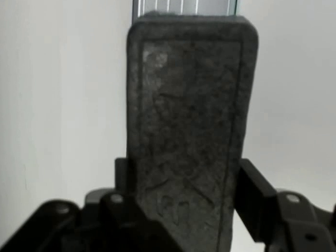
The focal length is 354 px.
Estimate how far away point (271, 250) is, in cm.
11.9
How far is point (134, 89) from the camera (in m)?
0.139
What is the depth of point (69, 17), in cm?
45.8
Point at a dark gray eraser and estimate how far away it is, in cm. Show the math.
Location: (190, 107)
Edges: (127, 133), (243, 138)
Apparent size = √((243 - 127)² + (138 - 133)²) = 116 px
Physical size ≈ 4.7 cm
Distance = focal length × physical size / apparent size = 354 × 4.7 / 116 = 14.3 cm
